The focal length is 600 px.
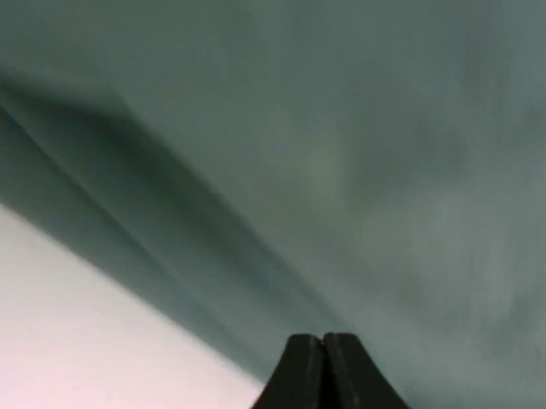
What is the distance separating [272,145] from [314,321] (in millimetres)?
53

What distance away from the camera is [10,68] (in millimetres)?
187

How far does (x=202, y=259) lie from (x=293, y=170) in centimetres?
3.8

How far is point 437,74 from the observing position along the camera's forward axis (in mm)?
165

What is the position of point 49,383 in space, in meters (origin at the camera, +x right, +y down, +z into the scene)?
(-0.080, 0.064, 0.218)

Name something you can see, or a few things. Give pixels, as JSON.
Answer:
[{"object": "green cloth", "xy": [430, 173]}]

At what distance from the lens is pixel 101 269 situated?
21.5 centimetres

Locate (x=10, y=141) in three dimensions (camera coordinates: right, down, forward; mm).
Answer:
(-81, -19, 193)

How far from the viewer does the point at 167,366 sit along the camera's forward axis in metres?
0.210

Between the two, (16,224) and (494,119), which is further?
(16,224)

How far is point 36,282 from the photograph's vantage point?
220mm

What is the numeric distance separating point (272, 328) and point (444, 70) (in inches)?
3.50

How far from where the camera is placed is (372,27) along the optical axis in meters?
0.169

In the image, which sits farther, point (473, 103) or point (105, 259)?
point (105, 259)

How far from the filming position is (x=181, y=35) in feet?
0.586

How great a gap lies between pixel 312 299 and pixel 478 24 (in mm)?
89

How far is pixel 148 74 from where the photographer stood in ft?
0.593
